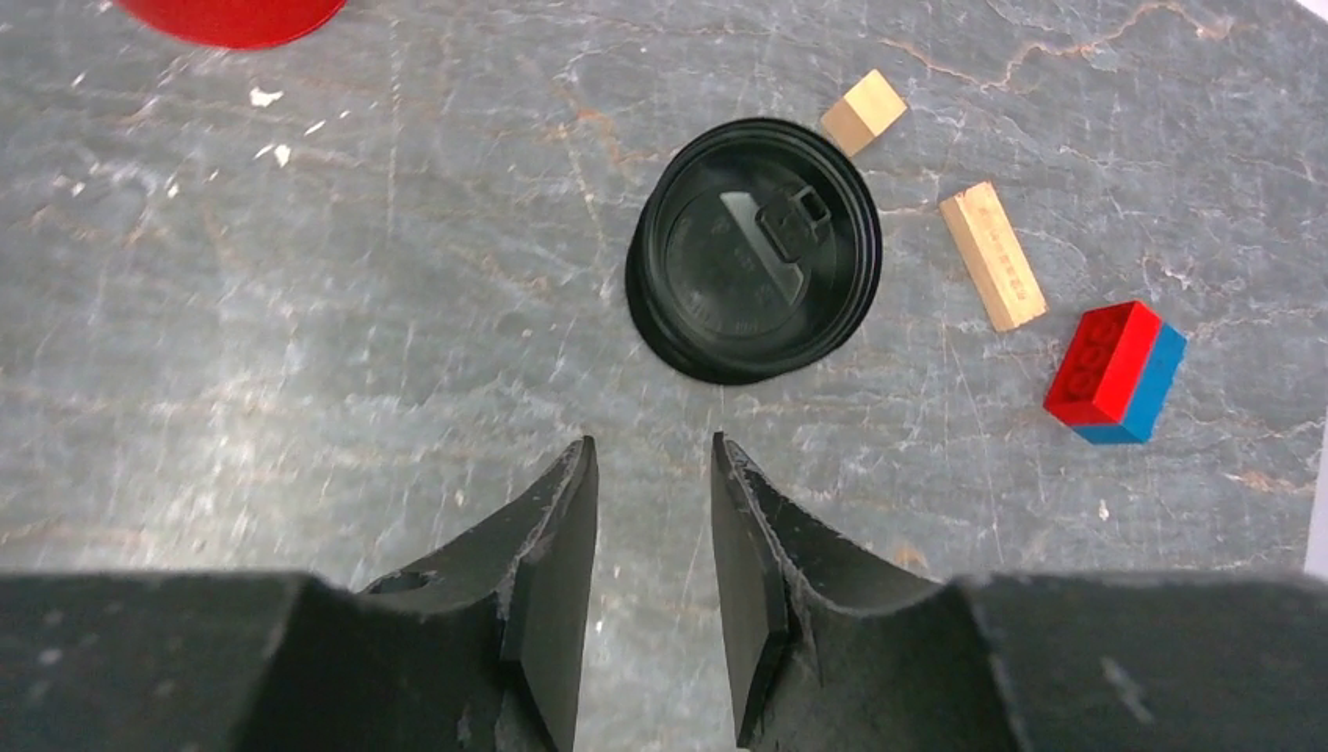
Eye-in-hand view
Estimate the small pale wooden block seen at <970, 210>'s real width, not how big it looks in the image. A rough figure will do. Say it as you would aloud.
twenty-seven millimetres
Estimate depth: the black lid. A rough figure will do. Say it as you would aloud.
two hundred fifty-eight millimetres
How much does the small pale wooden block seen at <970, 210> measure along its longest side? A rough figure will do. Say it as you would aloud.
seventy-three millimetres
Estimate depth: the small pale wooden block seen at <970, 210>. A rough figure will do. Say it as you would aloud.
three hundred forty-three millimetres
